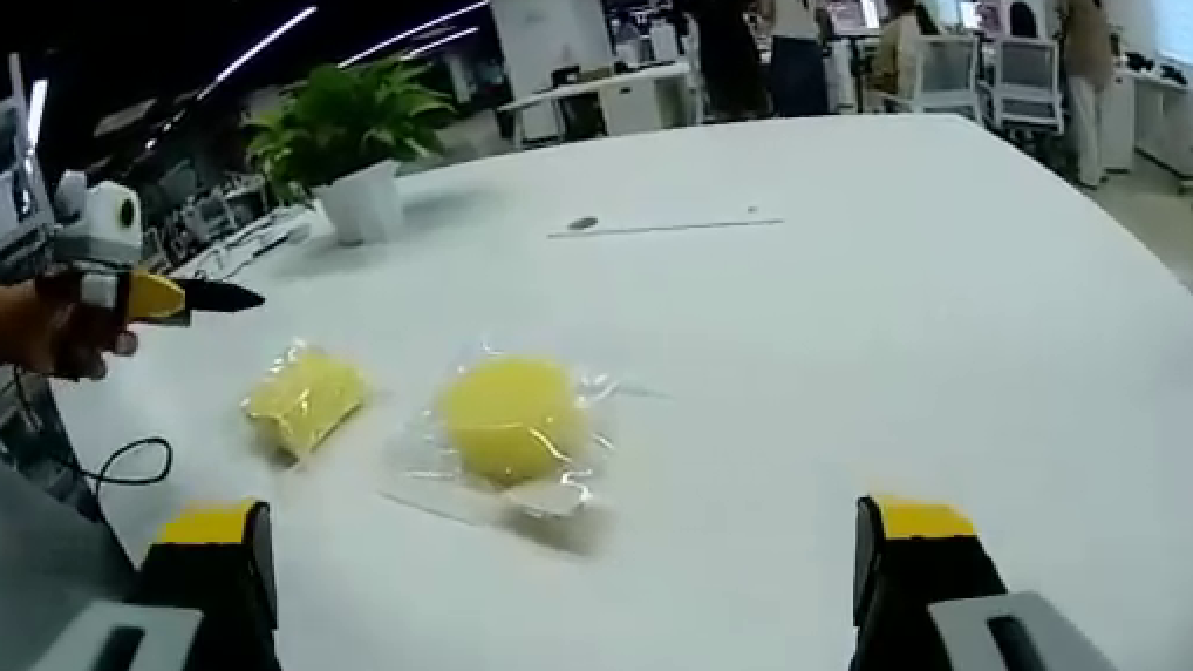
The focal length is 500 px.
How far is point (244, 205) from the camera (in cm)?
462.2
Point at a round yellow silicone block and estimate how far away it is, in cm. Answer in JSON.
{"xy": [516, 421], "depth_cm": 26.0}
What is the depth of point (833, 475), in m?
0.213
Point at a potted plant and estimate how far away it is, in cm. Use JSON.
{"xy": [333, 144], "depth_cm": 74.1}
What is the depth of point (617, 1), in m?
5.001
